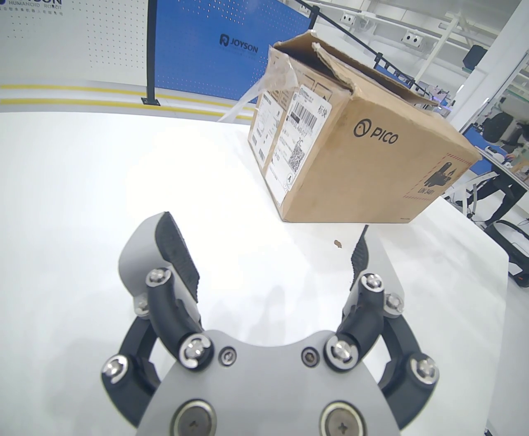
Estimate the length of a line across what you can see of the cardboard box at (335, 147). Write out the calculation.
Real size: about 35.7 cm
Edges: (258, 101), (429, 204)
Size in the image = sqrt((429 - 258)^2 + (204 - 101)^2) = 200 px
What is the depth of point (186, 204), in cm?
24.2
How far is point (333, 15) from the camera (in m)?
4.372
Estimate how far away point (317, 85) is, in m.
0.208
